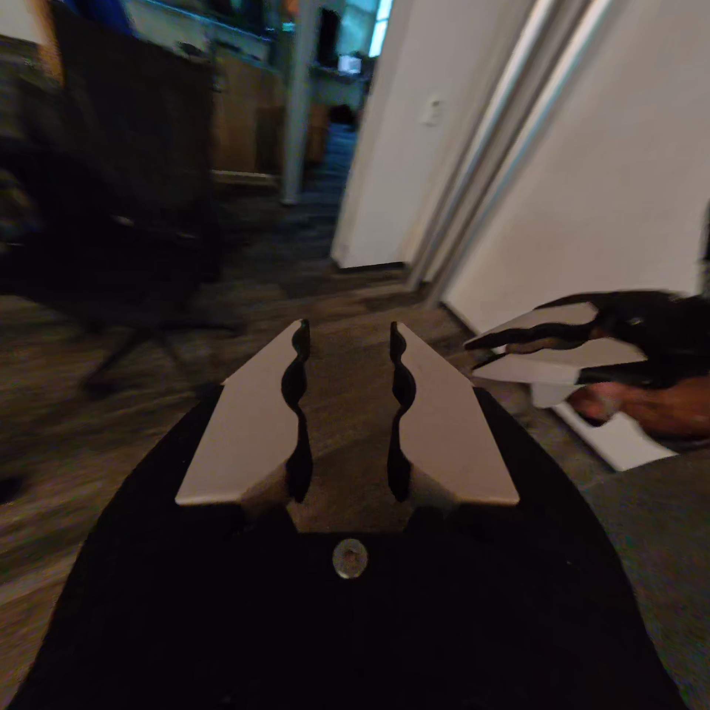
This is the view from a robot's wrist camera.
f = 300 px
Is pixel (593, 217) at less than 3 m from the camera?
yep
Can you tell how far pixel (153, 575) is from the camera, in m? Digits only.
0.051
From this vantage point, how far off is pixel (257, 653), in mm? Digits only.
41
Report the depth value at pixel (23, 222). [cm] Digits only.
165.2
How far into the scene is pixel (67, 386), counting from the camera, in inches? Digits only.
47.7
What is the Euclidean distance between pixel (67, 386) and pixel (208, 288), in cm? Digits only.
83.7
